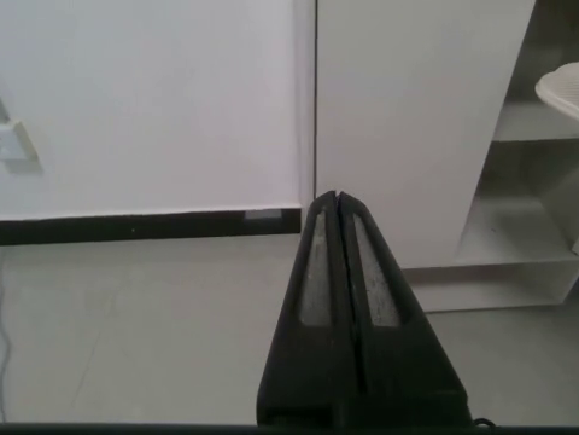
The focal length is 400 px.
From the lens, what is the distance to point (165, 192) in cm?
85.0

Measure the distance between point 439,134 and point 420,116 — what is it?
0.043m

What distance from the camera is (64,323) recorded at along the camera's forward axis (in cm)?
75.9

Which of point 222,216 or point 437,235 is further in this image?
point 222,216

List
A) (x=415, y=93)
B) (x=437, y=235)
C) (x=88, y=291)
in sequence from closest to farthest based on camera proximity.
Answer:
(x=415, y=93) < (x=437, y=235) < (x=88, y=291)

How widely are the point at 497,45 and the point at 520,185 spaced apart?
18.16 inches

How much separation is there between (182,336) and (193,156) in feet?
1.162

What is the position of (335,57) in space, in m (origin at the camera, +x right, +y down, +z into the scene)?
(0.054, -0.186, 0.452)

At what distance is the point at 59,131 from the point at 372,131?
0.604 metres

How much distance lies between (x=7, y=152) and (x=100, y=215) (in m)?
0.204

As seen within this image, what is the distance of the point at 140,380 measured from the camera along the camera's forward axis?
26.59 inches

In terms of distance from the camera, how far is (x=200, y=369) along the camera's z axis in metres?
0.687

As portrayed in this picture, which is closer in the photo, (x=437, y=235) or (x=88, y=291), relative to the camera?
(x=437, y=235)

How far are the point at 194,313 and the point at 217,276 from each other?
0.311 feet

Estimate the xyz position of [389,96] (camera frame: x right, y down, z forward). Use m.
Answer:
(0.124, -0.152, 0.486)

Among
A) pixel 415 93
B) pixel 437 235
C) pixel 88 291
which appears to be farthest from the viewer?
pixel 88 291

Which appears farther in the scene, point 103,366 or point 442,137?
point 103,366

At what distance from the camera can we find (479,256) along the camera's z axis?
69.6cm

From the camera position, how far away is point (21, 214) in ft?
2.822

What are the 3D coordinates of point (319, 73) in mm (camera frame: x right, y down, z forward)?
(35, -170, 460)

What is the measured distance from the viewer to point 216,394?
25.80 inches

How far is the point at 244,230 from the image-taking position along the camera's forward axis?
90.6cm

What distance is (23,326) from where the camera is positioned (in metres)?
0.755
